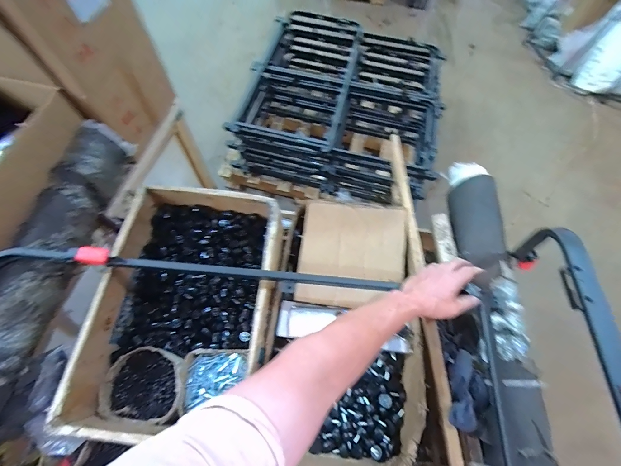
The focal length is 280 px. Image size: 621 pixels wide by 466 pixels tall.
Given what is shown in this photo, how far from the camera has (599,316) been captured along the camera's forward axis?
0.427 m

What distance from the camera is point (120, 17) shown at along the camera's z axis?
2.493 feet

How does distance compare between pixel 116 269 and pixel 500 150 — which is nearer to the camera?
pixel 116 269

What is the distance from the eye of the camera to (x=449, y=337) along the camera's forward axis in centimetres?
59.0

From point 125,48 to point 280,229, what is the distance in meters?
0.726

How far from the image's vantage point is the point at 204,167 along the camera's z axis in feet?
4.655

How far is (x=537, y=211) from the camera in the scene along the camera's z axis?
5.666ft

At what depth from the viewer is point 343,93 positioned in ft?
4.995

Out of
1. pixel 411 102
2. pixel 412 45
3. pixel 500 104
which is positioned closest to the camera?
pixel 411 102

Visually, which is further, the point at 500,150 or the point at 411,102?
the point at 500,150

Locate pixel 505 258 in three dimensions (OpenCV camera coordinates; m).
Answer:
(0.446, 0.058, 0.638)

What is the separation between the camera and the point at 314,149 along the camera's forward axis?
143.2 cm

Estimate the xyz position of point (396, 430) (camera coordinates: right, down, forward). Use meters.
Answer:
(0.186, 0.423, 0.600)

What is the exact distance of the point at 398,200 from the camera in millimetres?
751

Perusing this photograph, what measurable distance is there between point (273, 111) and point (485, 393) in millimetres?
1763

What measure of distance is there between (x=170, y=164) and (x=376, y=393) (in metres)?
1.165

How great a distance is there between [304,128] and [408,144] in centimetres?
68.1

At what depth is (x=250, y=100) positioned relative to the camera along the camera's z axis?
1.594m

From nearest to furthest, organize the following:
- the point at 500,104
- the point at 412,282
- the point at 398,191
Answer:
the point at 412,282 → the point at 398,191 → the point at 500,104

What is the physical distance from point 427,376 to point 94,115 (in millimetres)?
1106

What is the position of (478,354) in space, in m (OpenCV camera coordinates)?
(0.345, 0.249, 0.573)

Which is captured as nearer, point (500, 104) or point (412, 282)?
point (412, 282)

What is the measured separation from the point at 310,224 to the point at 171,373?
1.543ft
